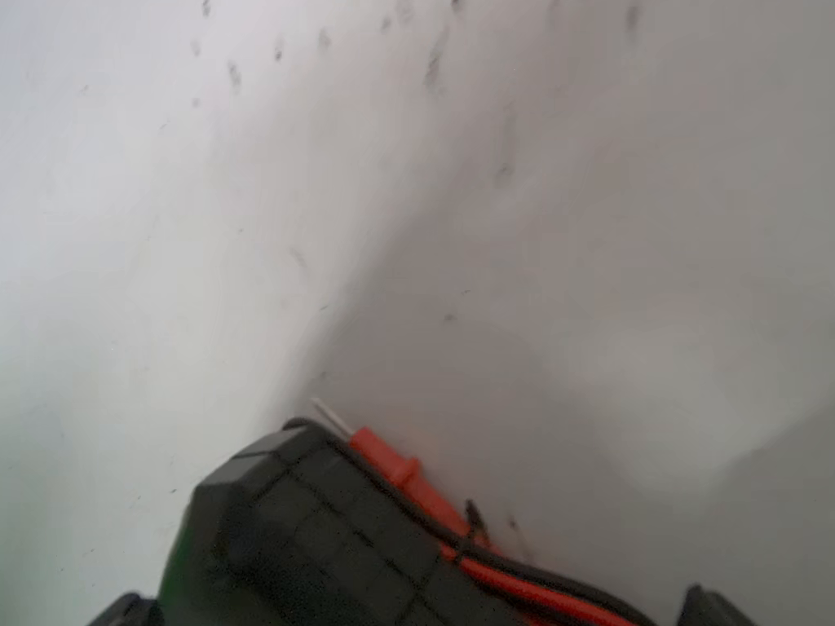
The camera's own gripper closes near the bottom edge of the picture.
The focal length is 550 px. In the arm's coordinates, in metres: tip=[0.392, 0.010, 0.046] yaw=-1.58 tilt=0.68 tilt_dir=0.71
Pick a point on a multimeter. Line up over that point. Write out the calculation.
Multimeter: pixel (347, 586)
Going straight down, the gripper lands at: (421, 617)
Error right in the image ≈ -0.012 m
Error up in the image ≈ 0.004 m
Image right, in the arm's axes = (cos(yaw), sin(yaw)) = (cos(-1.58), sin(-1.58)) = (-0.009, -1.000)
Image up, in the arm's axes = (-sin(yaw), cos(yaw)) = (1.000, -0.009)
Move = error right × image right + error up × image up = -0.012 × (-0.009, -1.000) + 0.004 × (1.000, -0.009) = (0.004, 0.012) m
Goal = tip + move = (0.392, 0.010) + (0.004, 0.012) = (0.396, 0.022) m
Distance to move = √(0.004² + 0.012²) = 0.013 m
Lined up before moving (within 0.02 m)? 0.013 < 0.02, so yes
